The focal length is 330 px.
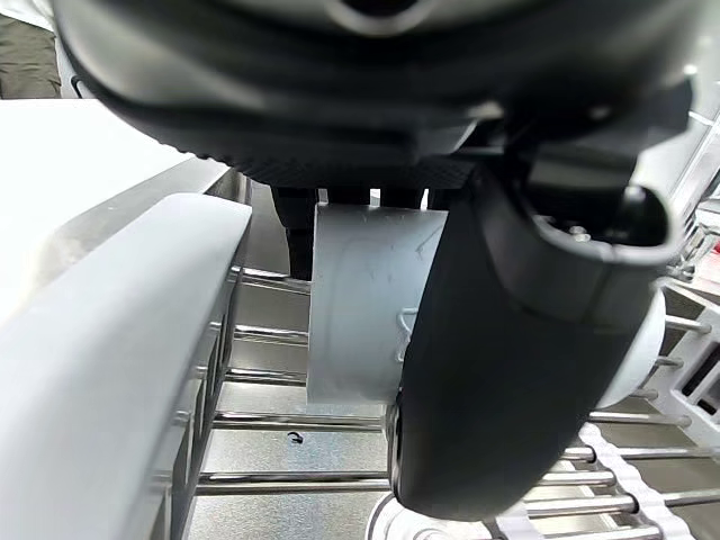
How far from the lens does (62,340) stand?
77 millimetres

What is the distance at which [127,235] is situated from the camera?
0.114 meters

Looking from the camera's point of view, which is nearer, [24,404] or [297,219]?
[24,404]

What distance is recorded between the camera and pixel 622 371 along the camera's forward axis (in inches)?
4.07

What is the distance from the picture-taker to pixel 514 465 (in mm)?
62

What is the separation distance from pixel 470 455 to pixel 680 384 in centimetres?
28.9

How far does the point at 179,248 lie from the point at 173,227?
0.57 inches

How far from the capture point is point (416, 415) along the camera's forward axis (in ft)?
0.221

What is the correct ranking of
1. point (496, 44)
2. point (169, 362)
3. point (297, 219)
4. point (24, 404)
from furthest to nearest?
1. point (297, 219)
2. point (169, 362)
3. point (24, 404)
4. point (496, 44)

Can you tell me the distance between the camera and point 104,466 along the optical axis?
58 millimetres

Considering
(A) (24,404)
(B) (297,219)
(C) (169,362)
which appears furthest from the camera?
(B) (297,219)

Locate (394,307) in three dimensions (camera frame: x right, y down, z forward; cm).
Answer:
(0.5, 0.5, 9.0)

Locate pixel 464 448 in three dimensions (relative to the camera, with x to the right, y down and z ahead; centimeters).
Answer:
(1.6, 3.0, 6.2)

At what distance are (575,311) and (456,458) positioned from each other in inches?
1.46

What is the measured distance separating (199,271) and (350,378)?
6.0cm

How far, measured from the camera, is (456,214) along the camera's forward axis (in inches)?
2.11

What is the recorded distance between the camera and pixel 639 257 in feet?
0.139

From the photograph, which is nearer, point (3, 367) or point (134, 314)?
point (3, 367)

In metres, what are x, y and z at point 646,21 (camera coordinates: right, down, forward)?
(0.032, -0.032, 0.039)

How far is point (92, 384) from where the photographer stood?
7.1cm

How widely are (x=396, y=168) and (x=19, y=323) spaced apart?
9.3cm

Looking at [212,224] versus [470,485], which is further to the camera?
[212,224]

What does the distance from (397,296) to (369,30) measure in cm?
6.2
